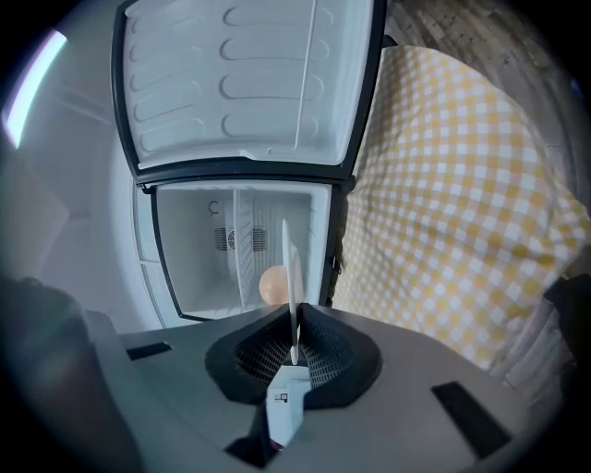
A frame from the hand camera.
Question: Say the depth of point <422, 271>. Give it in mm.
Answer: 121 mm

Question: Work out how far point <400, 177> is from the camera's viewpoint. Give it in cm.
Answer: 15.3 cm

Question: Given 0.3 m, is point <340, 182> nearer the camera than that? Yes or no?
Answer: yes

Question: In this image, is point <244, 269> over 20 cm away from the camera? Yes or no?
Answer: yes

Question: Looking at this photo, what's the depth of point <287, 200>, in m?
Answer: 0.483 m

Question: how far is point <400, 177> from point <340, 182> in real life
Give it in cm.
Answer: 11.5 cm

